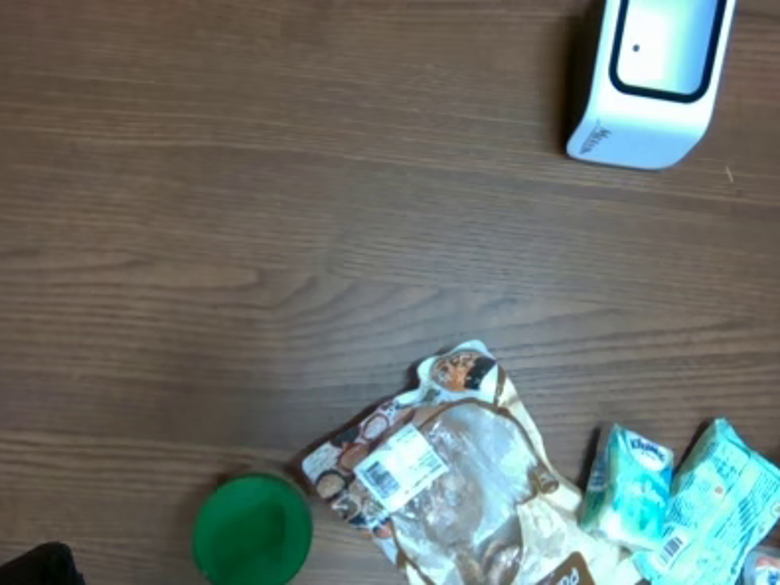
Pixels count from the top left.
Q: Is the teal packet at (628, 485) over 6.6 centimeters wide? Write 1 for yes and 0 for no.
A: 0
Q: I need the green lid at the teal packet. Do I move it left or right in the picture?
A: right
